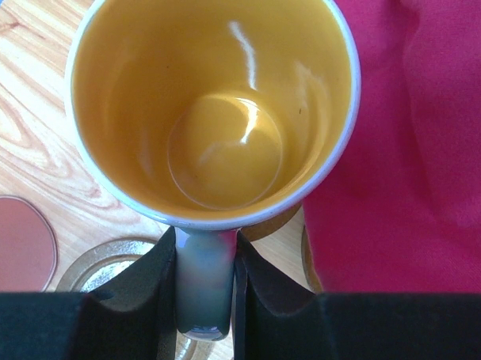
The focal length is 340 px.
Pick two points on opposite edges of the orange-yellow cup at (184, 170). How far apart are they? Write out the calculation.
Physical size ≈ 6.5 cm
Edges: (89, 170), (330, 170)
Size in pixels = 330 - 89 = 241 px
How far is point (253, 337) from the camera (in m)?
0.074
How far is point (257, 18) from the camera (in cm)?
11.6
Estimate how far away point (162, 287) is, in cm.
8.4
